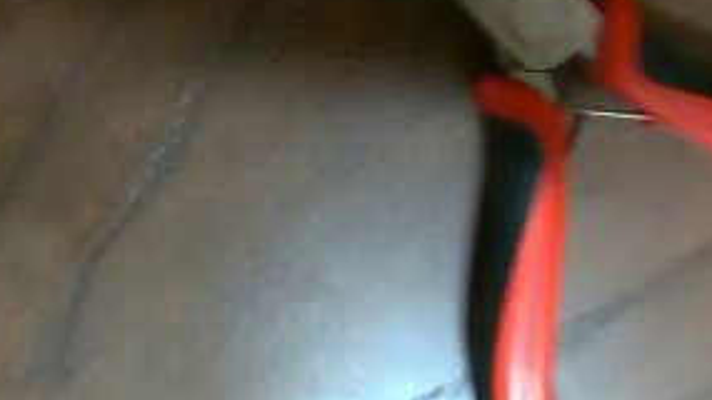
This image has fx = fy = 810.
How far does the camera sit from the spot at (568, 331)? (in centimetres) 13.7 cm
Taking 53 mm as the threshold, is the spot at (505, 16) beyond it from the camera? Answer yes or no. Yes
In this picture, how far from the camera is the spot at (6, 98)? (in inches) 4.8 in
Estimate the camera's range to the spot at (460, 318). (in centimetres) 13.5 cm
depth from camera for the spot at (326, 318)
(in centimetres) 13.4 cm
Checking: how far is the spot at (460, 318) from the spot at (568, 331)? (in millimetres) 19 mm
